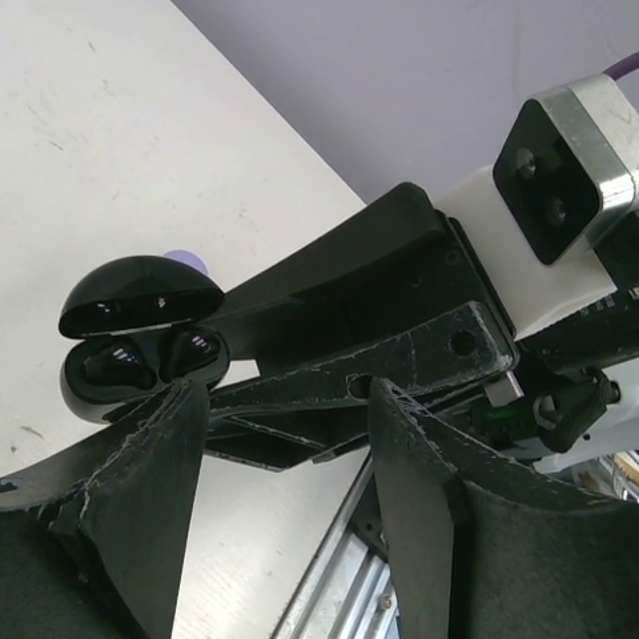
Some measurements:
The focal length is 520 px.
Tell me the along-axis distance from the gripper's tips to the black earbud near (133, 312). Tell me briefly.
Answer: 1.2 centimetres from the fingertips.
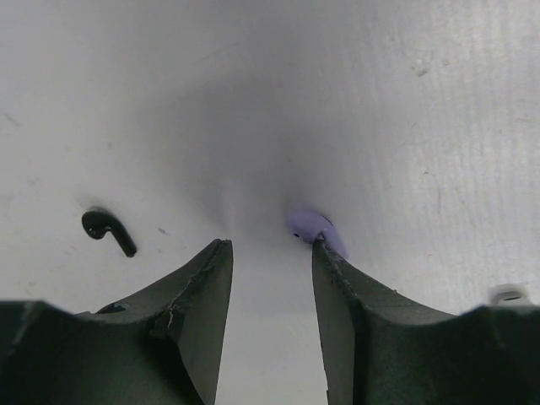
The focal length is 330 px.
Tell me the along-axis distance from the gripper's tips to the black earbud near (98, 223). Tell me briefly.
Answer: 1.8 centimetres from the fingertips.
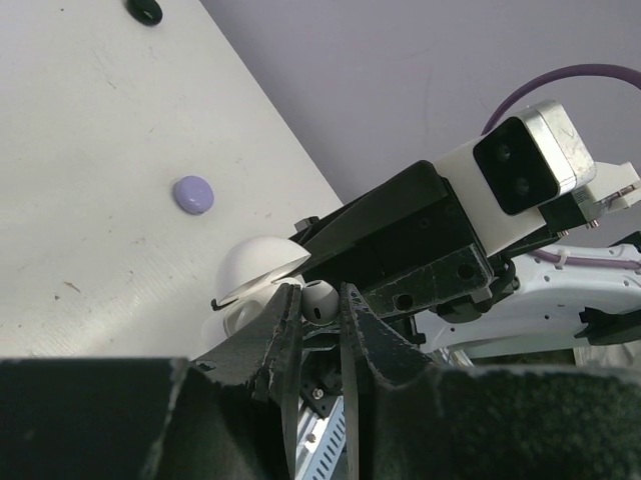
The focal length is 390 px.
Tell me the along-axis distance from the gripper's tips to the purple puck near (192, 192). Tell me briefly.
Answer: 27.2 centimetres from the fingertips.
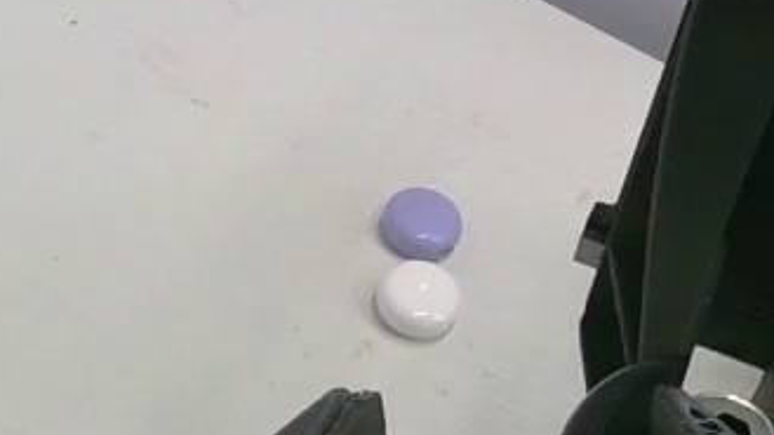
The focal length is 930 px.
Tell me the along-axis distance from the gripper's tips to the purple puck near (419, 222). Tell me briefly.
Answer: 30.9 centimetres from the fingertips.
